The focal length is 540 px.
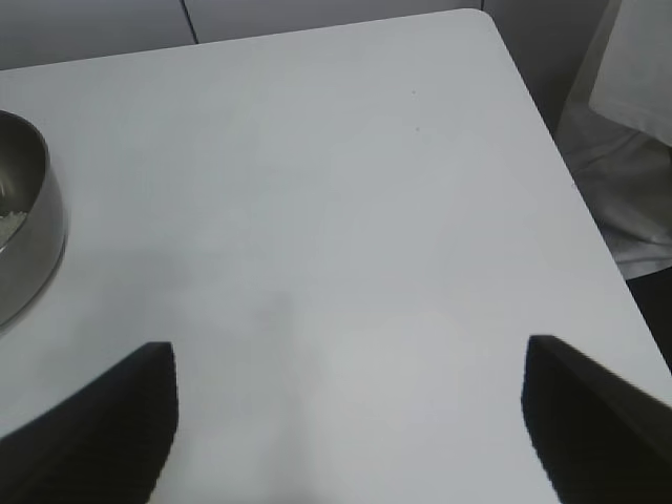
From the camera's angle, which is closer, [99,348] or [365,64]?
[99,348]

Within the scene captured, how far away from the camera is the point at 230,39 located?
2.269 feet

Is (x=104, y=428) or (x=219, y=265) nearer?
(x=104, y=428)

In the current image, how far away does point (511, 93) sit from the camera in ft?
1.853

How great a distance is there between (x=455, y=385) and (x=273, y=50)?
456 millimetres

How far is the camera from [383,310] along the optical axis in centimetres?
39.4

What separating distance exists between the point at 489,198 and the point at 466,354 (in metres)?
0.155

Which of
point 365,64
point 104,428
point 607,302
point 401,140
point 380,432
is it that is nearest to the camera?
point 104,428

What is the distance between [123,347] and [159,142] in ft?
0.755

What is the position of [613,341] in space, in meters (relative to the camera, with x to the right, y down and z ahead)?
(0.188, 0.070, 0.372)

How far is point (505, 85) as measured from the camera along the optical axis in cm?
57.5

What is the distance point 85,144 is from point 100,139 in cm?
1.4

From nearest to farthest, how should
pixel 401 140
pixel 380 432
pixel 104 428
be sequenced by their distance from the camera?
pixel 104 428
pixel 380 432
pixel 401 140

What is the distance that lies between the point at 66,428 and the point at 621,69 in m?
0.587

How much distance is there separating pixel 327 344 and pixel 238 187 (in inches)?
7.20

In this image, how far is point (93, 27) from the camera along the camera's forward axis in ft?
2.156

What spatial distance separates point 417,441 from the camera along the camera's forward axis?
1.086 ft

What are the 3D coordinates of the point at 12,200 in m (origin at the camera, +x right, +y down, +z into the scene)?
(-0.288, -0.036, 0.479)

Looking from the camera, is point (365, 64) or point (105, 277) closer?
point (105, 277)

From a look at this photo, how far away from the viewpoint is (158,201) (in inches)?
18.79

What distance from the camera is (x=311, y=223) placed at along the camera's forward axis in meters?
0.454

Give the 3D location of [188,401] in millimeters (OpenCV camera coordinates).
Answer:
(-98, 105, 353)

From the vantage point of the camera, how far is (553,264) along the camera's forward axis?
418 millimetres
